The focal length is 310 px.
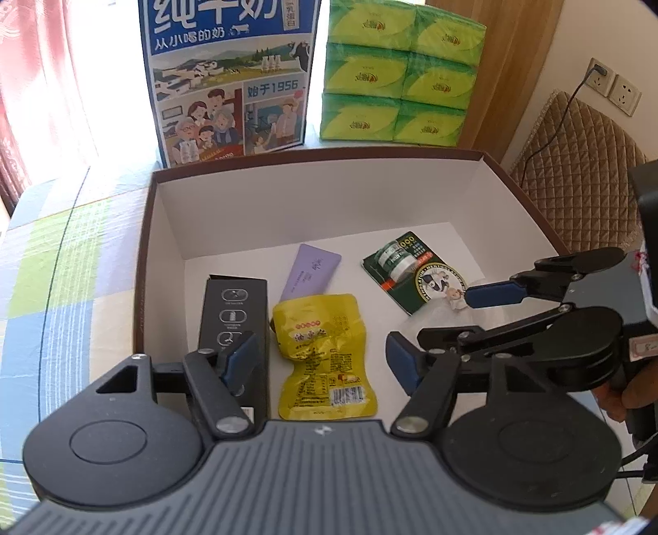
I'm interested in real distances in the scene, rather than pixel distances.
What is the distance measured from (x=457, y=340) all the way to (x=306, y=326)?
122 millimetres

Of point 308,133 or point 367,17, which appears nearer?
point 367,17

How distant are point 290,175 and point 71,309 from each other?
0.278m

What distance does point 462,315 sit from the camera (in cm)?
29.8

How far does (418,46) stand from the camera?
36.6 cm

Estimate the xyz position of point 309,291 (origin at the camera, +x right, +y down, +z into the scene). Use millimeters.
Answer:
(-12, 26, 278)

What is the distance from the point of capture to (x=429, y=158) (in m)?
0.288

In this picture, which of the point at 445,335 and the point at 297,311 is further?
the point at 297,311

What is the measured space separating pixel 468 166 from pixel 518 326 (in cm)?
23.1

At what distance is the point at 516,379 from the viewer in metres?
0.077

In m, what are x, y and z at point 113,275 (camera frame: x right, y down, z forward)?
(-0.231, 0.015, 0.283)

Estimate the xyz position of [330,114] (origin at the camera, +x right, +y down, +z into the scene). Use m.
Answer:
(0.013, -0.233, 0.444)

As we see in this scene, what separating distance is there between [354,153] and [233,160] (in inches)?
4.19

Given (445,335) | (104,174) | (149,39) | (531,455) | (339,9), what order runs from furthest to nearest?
(104,174), (339,9), (149,39), (445,335), (531,455)

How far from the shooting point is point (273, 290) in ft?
0.971

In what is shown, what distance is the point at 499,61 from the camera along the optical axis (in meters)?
0.534

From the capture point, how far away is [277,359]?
0.830 feet

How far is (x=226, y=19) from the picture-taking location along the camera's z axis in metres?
0.248

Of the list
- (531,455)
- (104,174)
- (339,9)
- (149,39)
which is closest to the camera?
(531,455)

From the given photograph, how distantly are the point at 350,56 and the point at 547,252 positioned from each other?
36.8 cm

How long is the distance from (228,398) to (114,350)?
243 mm

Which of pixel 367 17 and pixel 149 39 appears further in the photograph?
pixel 367 17

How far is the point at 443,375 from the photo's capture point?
81 millimetres
